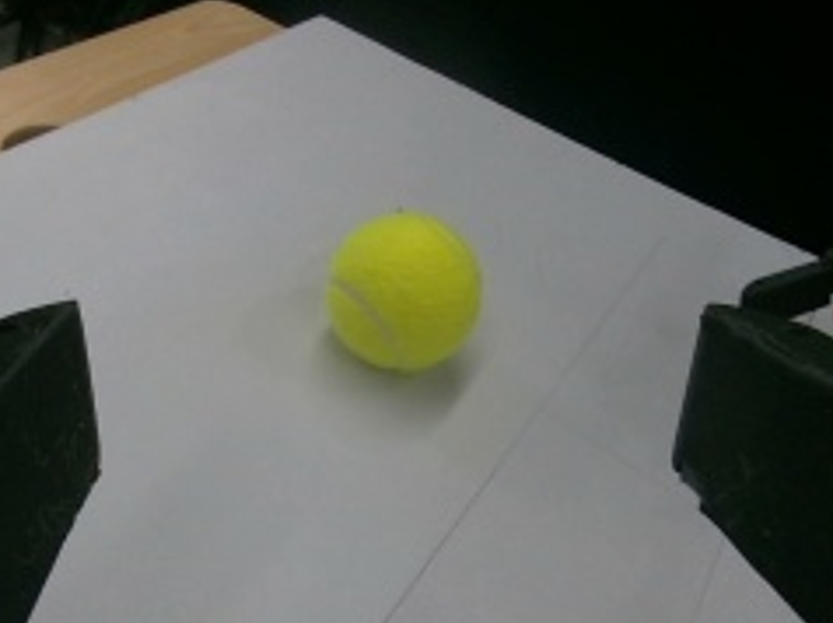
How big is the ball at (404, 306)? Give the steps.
True size ≈ 6.6 cm
Endpoints: (404, 211), (404, 372)
Apparent size = 372 − 211 = 161 px
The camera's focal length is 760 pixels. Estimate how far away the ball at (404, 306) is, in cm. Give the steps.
Depth = focal length × true size ÷ apparent size = 760 × 6.6 ÷ 161 = 31.2 cm
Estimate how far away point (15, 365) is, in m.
0.084
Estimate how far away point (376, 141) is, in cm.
47.3
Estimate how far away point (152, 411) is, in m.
0.302
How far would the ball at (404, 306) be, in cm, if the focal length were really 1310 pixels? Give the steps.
Depth = focal length × true size ÷ apparent size = 1310 × 6.6 ÷ 161 = 53.7 cm
